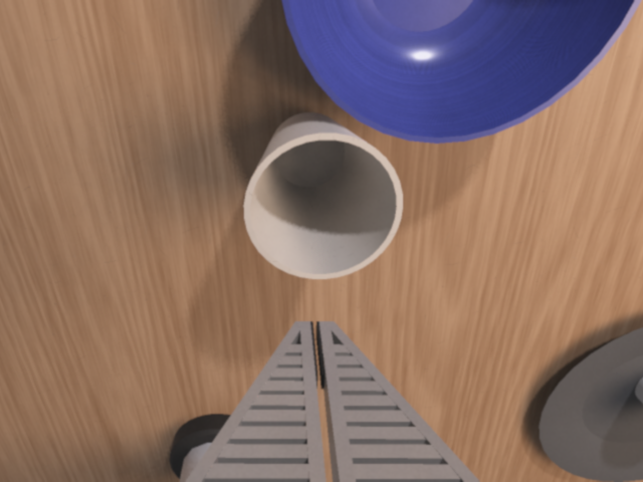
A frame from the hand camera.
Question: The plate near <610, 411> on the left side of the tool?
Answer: No.

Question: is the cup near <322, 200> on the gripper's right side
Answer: Yes.

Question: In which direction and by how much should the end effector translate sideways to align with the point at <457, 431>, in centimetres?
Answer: 15.8 cm right.

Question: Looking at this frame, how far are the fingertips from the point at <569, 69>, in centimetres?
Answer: 19.2 cm.

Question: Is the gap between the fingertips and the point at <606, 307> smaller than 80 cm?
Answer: Yes.

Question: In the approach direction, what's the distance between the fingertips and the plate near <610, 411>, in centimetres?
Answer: 17.5 cm.

